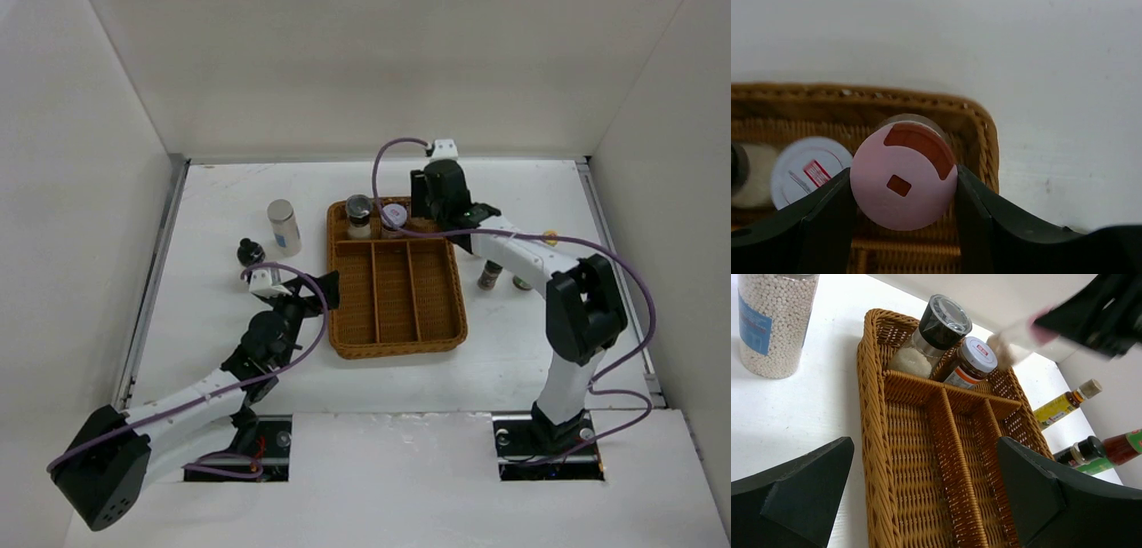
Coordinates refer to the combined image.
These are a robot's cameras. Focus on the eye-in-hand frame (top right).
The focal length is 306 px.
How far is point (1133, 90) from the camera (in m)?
0.32
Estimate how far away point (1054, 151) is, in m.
0.31
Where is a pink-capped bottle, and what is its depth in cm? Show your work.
Pixel: (899, 201)
Edge pixels: (868, 137), (944, 213)
Size in pixels = √((944 − 868)² + (213 − 137)²) = 107 px
Real size ≈ 4.8 cm
Depth = focal length × real size ÷ size in pixels = 306 × 4.8 ÷ 107 = 13.7 cm
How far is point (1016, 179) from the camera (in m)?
0.31
